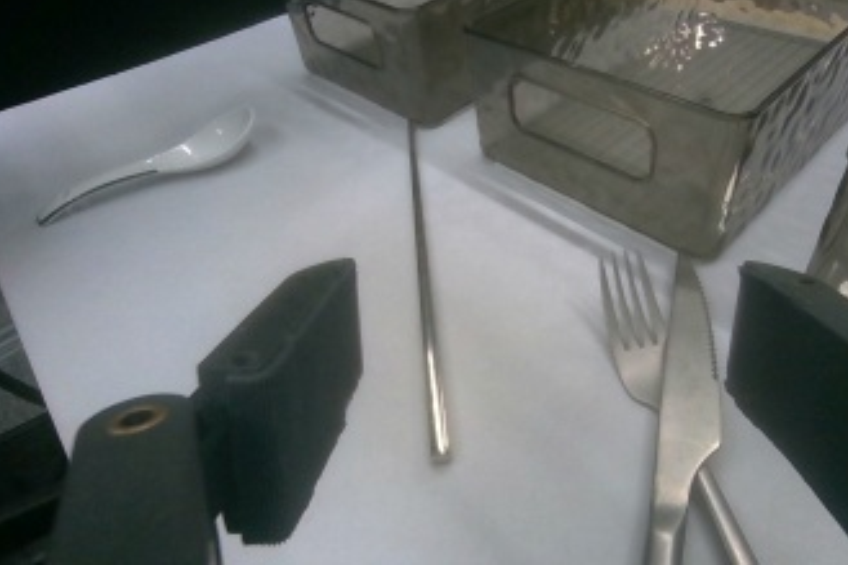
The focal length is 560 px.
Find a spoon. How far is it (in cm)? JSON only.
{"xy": [212, 145], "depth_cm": 36.6}
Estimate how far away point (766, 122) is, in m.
0.220
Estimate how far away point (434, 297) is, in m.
0.257
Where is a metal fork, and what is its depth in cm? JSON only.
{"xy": [637, 334], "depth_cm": 23.2}
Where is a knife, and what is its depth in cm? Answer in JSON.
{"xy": [689, 408], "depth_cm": 19.9}
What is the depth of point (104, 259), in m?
0.296
